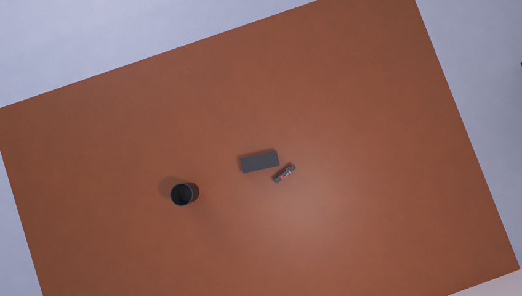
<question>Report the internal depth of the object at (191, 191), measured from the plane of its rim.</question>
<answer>10.2 cm</answer>
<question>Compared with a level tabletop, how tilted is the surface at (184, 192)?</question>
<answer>0 deg</answer>
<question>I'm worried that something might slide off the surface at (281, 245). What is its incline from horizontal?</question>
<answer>0 deg</answer>
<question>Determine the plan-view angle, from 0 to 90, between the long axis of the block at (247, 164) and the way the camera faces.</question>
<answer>79 deg</answer>
